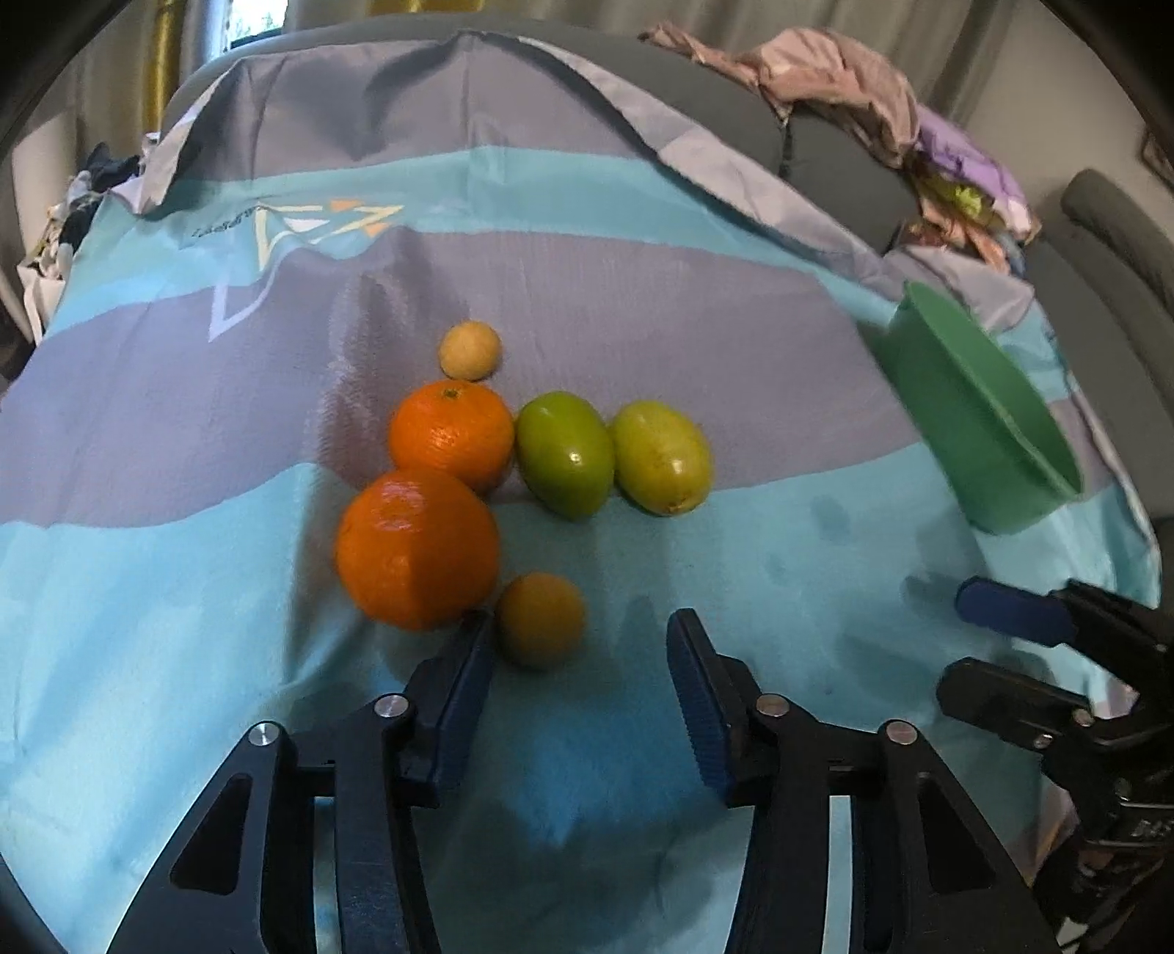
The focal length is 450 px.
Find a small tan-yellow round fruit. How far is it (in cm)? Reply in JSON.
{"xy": [540, 607], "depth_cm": 11.9}
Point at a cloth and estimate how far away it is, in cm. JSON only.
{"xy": [250, 312], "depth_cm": 17.9}
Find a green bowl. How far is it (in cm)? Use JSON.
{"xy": [947, 385], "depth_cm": 18.6}
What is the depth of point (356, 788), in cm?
5.3
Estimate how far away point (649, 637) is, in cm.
14.1
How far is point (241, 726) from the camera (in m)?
0.073
